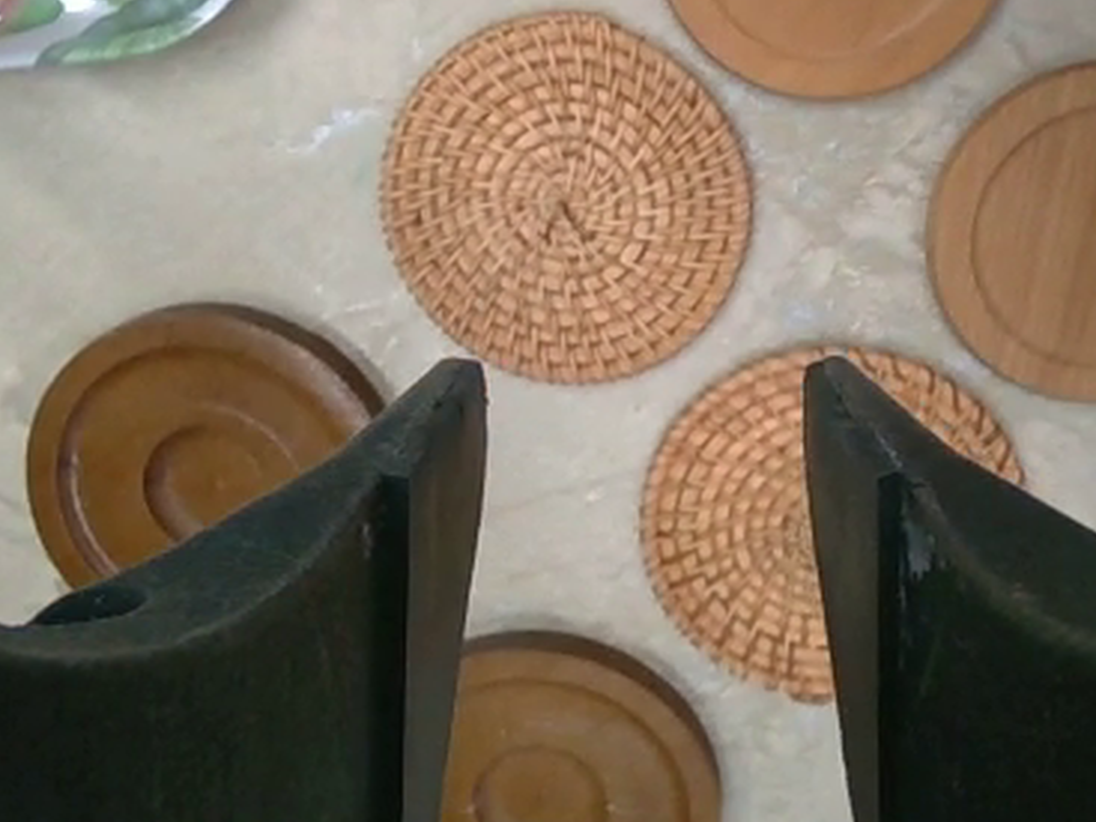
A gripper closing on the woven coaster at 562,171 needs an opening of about 98 mm.
